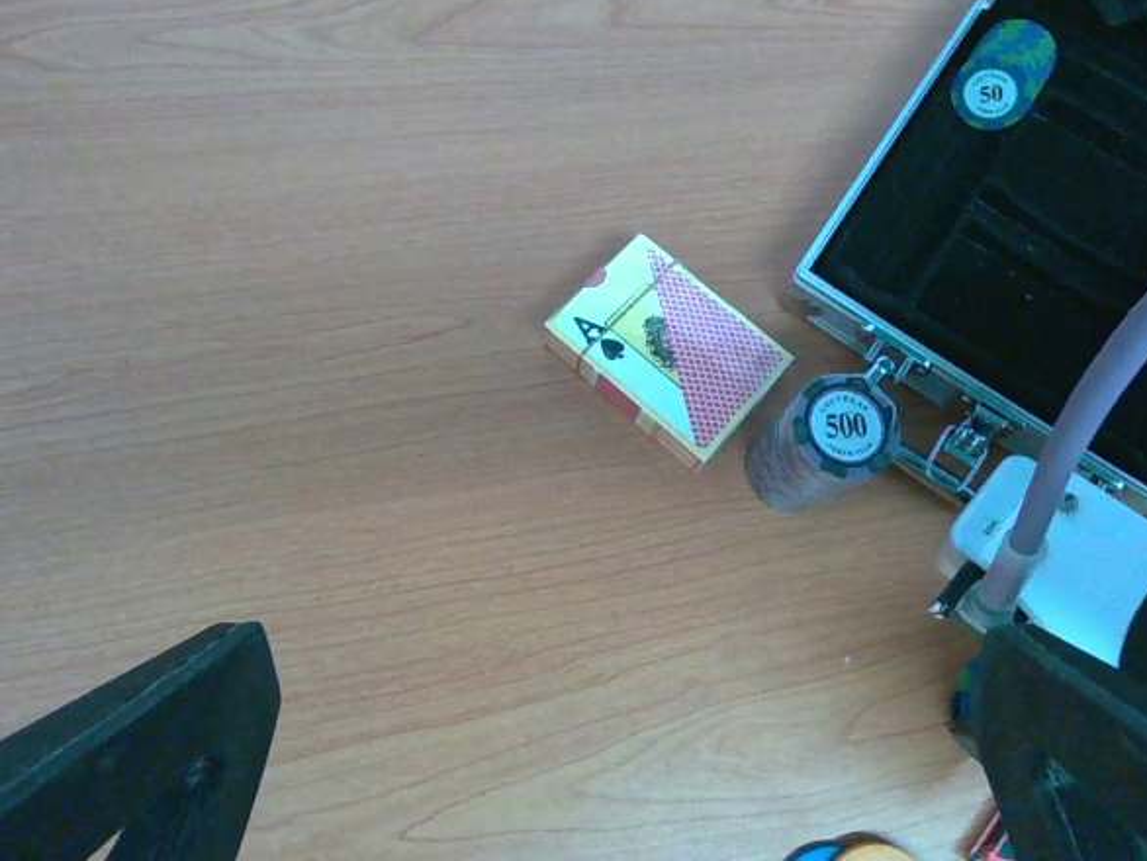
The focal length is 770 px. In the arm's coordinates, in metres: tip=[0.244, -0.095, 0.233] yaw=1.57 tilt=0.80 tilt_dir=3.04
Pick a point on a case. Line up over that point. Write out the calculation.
Case: at (1003, 229)
Where the gripper would land: (566, 678)
Gap right in the image ~ 0.209 m
Gap up in the image ~ 0.208 m
Image right, in the arm's axes = (cos(yaw), sin(yaw)) = (cos(1.57), sin(1.57)) = (0.001, 1.000)
Image up, in the arm's axes = (-sin(yaw), cos(yaw)) = (-1.000, 0.001)
Move = gap right * image right + gap up * image up = 0.209 * (0.001, 1.000) + 0.208 * (-1.000, 0.001) = (-0.208, 0.209) m
Goal = tip + move = (0.244, -0.095) + (-0.208, 0.209) = (0.036, 0.114) m
Length of the move = sqrt((-0.208)**2 + 0.209**2) = 0.295 m
Already lined up (within 0.02 m)? 0.295 >= 0.02, so no
